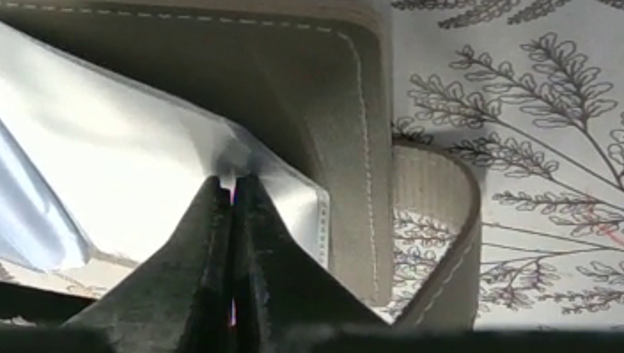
<question>Need to know the nearer one: the surface at [227, 15] or the surface at [318, 318].</question>
<answer>The surface at [318, 318].</answer>
<question>Determine whether the surface at [266, 314] is positioned farther from the camera than the surface at [234, 48]. True or false?</question>
<answer>False.</answer>
<question>is the surface at [7, 229] behind the surface at [295, 224] depth-wise
True or false?</question>
<answer>True.</answer>
<question>For this image, determine the depth of the surface at [566, 252]. Report lengths in inches. A rough figure will do.</question>
<answer>About 6 in.</answer>
